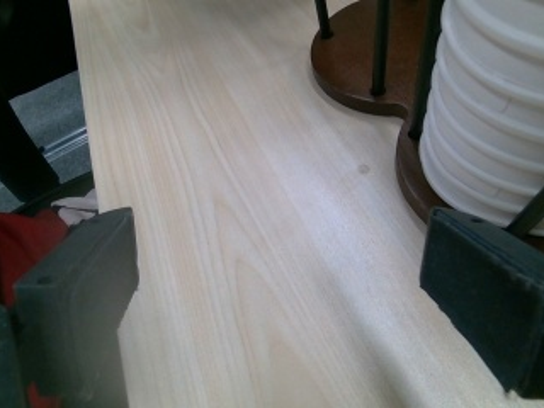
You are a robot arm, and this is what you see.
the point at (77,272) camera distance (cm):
6.7
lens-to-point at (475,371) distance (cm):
14.4
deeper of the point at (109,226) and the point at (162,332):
point at (162,332)
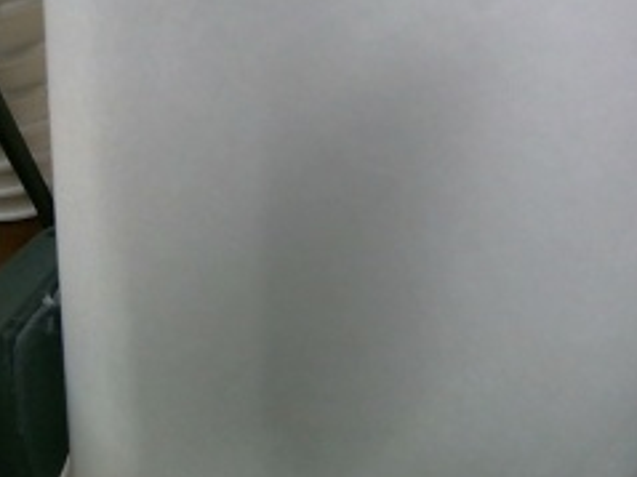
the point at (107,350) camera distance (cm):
6.0
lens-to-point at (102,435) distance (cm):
6.4
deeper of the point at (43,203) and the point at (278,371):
point at (43,203)
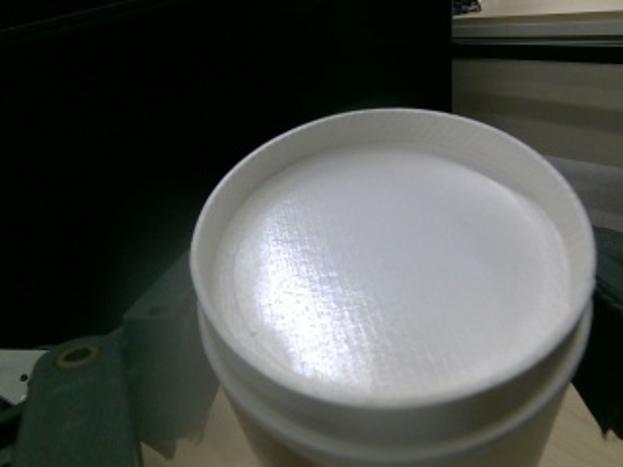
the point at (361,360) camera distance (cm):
6.3
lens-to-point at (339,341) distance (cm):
6.6
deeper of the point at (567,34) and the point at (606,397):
point at (567,34)
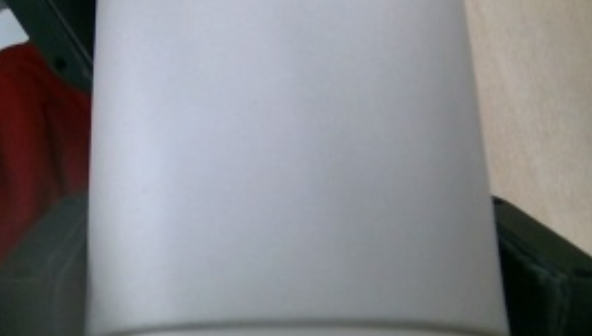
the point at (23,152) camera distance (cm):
24.0
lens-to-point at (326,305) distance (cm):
5.4
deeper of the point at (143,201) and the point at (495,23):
point at (495,23)
